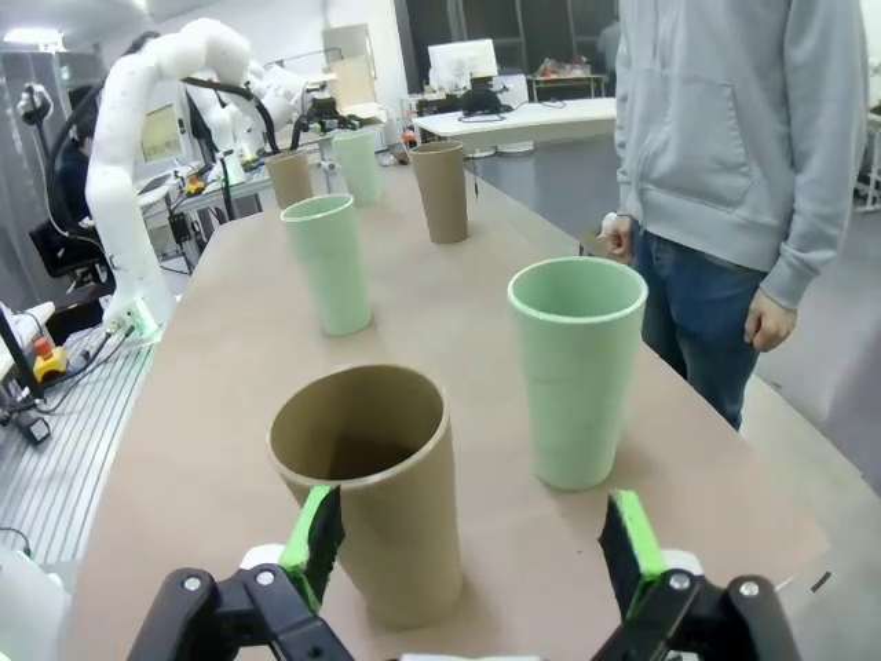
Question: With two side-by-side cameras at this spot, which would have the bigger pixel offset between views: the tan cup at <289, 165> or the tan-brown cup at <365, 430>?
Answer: the tan-brown cup

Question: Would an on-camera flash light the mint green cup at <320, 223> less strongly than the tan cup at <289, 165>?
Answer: no

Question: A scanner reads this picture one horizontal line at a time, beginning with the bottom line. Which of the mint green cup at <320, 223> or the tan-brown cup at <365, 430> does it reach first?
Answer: the tan-brown cup

